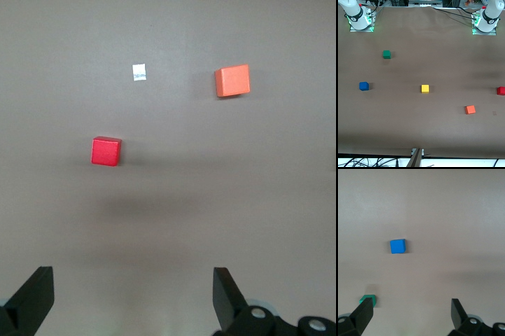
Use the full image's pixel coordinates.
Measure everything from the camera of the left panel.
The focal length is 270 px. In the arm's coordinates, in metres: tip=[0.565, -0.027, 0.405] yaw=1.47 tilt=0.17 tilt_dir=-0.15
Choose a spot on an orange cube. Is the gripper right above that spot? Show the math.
Orange cube: at (233, 81)
Spot straight below the gripper: (147, 150)
Gap right in the image: about 0.159 m
Gap up in the image: about 0.132 m
Image right, in the arm's axes = (cos(yaw), sin(yaw)) = (cos(1.47), sin(1.47)) = (0.101, 0.995)
Image up, in the arm's axes = (-sin(yaw), cos(yaw)) = (-0.995, 0.101)
Move = gap right * image right + gap up * image up = 0.159 * (0.101, 0.995) + 0.132 * (-0.995, 0.101) = (-0.115, 0.172) m
Goal = tip + move = (0.565, -0.027) + (-0.115, 0.172) = (0.450, 0.145) m
Length of the move = sqrt((-0.115)^2 + 0.172^2) = 0.207 m
Lined up (within 0.02 m)? 0.207 >= 0.02, so no
